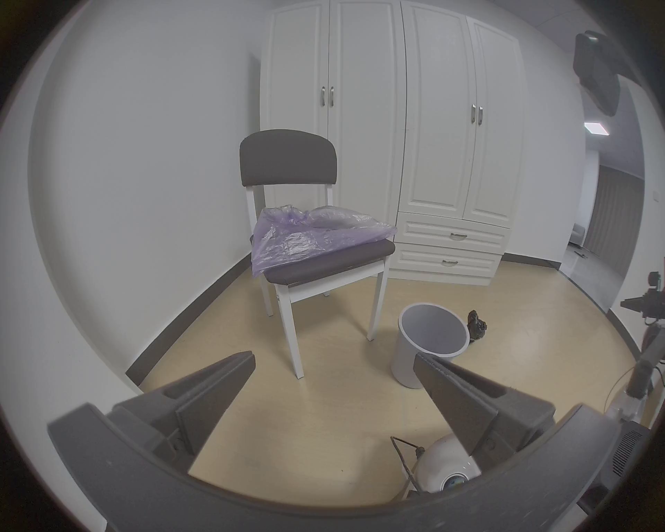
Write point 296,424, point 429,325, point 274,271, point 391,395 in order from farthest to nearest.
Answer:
point 429,325, point 391,395, point 296,424, point 274,271

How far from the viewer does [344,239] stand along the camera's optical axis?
445mm

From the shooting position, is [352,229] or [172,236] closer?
[352,229]

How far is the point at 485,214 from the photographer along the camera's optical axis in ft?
2.753

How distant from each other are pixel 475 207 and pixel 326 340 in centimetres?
108.1

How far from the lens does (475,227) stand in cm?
88.2

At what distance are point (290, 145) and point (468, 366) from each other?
1.110 metres

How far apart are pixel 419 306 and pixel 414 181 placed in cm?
66.7

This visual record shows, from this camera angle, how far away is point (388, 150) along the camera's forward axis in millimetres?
799

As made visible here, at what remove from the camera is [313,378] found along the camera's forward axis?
0.575 meters

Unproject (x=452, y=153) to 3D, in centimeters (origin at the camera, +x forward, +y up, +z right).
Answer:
(73.3, 59.6, 63.0)

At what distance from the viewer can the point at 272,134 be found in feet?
1.729

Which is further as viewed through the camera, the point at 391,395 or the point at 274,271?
the point at 391,395

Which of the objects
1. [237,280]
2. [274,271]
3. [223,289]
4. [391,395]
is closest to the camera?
[274,271]

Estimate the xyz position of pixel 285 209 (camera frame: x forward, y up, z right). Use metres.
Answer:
(0.560, 0.186, -0.151)

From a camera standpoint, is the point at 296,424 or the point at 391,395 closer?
the point at 296,424

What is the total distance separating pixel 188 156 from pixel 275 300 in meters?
0.863

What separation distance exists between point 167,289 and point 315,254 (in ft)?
2.415

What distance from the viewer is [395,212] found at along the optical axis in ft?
3.119

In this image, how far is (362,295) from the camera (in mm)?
1005

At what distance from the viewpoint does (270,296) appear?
983 millimetres

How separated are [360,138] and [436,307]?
33.72 inches

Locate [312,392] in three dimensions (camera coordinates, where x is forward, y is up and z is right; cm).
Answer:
(52.6, -42.2, -6.7)
